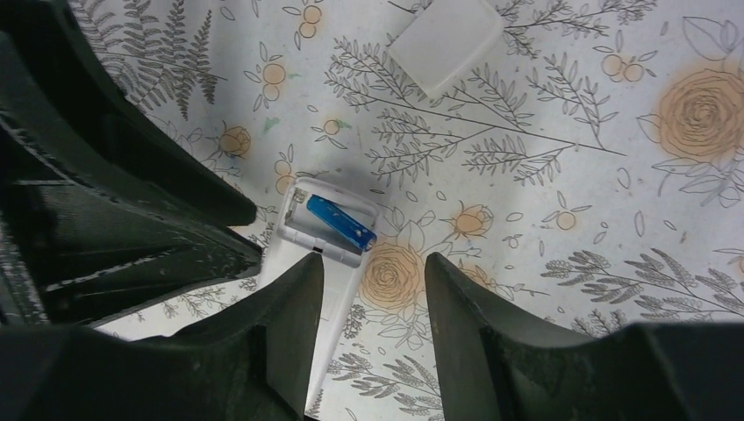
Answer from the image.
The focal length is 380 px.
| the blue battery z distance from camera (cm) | 19.9 |
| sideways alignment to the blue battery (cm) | 2.7 to the left |
